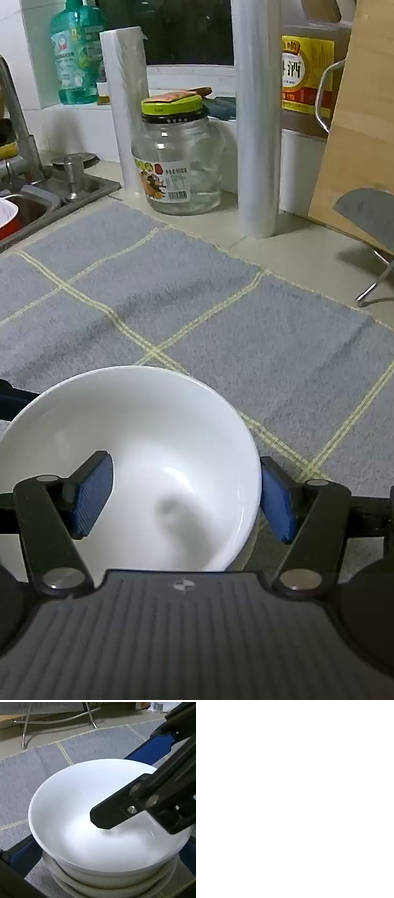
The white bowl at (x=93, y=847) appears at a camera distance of 7 inches.
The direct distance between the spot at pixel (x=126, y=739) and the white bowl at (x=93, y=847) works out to 11 inches.
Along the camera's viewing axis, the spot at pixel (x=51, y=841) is 6 inches out.
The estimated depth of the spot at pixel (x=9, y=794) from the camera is 12 inches.
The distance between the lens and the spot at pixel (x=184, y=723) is 6 inches.
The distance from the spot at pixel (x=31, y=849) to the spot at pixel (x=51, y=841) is 1 inch.
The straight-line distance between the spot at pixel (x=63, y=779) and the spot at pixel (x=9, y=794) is 6 inches.
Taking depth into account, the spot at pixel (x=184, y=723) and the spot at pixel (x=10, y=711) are 12 inches apart.
